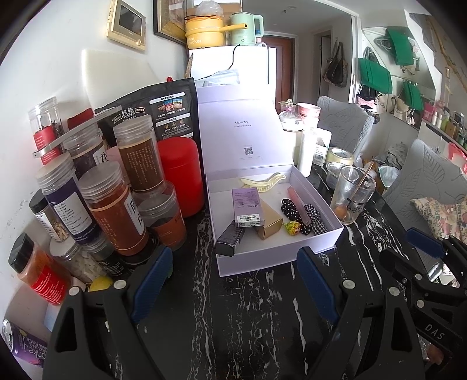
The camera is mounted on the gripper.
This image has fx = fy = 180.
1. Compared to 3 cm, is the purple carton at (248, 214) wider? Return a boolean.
true
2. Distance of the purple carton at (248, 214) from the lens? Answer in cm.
30.4 cm
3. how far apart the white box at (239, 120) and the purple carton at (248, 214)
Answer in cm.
27.4 cm
